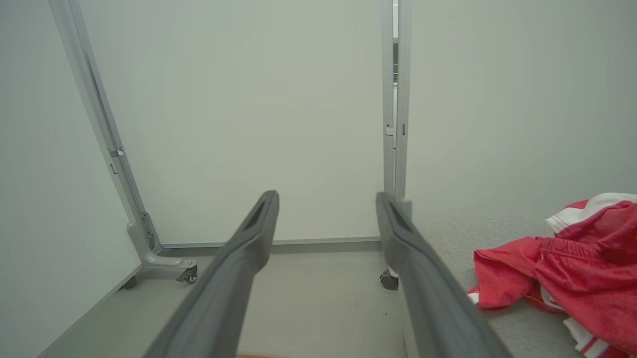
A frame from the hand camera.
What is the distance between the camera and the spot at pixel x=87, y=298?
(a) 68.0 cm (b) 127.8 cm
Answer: a
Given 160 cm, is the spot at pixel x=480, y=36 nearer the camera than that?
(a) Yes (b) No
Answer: a
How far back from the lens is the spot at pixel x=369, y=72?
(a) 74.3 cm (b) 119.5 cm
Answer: a
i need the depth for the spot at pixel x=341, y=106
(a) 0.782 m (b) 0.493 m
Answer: a
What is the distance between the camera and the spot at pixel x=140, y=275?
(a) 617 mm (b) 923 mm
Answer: b
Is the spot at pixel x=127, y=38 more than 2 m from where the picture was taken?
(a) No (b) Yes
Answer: a
